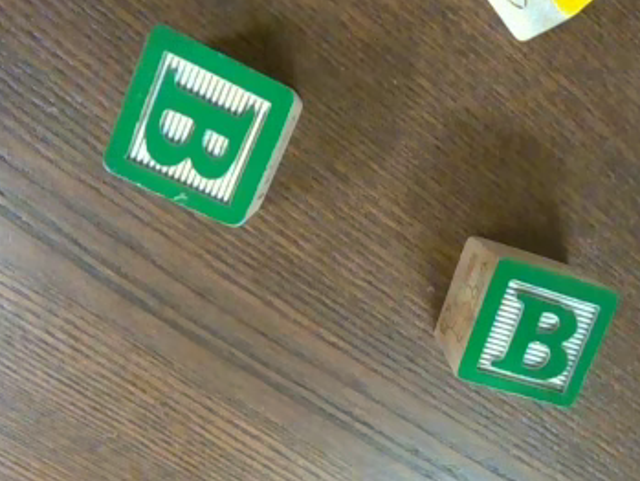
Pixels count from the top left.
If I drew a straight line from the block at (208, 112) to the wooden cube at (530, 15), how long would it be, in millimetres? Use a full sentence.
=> The segment joining the block at (208, 112) and the wooden cube at (530, 15) has a length of 75 mm.
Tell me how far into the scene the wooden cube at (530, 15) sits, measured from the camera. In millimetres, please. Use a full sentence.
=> From the lens, the wooden cube at (530, 15) is about 133 mm away.
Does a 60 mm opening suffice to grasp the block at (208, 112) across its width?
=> yes
